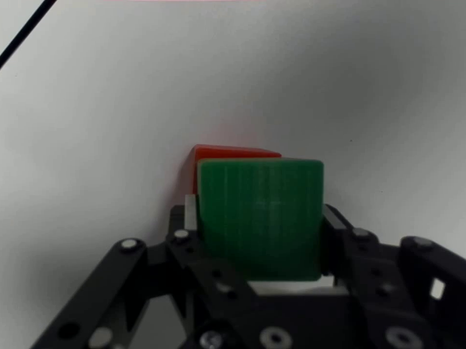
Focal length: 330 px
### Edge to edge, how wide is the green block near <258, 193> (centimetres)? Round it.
Approximately 5 cm.

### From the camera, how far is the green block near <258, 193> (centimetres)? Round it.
Approximately 14 cm.

